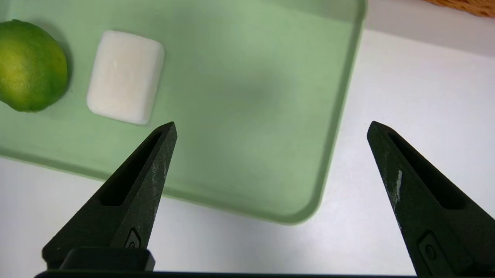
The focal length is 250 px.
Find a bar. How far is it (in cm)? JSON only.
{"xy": [124, 76], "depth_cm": 24.7}
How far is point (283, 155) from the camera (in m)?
0.27
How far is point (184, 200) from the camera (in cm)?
27.3
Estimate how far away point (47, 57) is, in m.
0.23
